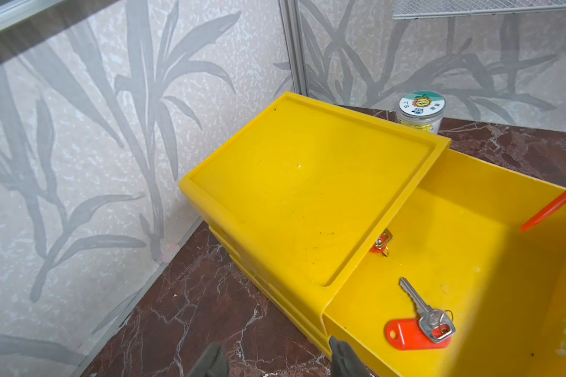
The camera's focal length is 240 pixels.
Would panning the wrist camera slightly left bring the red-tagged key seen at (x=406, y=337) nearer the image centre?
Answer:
No
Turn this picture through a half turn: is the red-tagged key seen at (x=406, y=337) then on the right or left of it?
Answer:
Left
